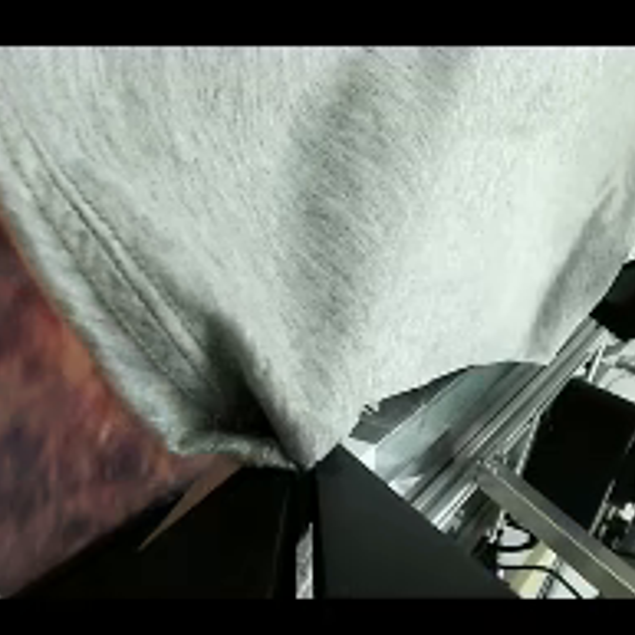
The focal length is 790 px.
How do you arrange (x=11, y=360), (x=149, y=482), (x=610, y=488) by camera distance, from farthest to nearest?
(x=610, y=488) > (x=149, y=482) > (x=11, y=360)

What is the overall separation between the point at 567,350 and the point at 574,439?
0.098 metres

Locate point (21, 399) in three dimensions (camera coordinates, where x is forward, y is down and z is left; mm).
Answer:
(180, 19, 68)

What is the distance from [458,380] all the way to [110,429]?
30.7 cm

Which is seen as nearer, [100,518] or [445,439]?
[100,518]

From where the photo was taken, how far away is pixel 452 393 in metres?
0.483

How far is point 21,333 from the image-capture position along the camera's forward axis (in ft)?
0.563

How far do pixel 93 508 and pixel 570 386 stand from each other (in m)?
0.570

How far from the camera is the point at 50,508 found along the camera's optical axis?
0.203 m

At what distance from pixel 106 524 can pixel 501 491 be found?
0.375 m

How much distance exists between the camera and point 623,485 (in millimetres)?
672

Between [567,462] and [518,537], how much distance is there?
0.110 meters

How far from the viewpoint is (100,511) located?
221 mm

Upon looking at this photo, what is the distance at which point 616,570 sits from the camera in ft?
1.617

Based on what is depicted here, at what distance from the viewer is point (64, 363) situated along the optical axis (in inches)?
7.31

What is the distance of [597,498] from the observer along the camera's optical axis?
2.214ft

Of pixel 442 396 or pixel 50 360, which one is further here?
pixel 442 396

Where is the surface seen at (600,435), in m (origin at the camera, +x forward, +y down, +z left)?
(0.673, 0.101, -0.240)

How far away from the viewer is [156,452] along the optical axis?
0.232 meters

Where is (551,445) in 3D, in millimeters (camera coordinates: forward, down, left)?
(695, 113, -205)

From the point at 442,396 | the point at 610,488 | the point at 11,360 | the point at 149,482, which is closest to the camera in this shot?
the point at 11,360

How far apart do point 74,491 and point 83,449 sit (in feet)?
0.042

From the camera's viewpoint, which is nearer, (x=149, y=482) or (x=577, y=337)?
(x=149, y=482)
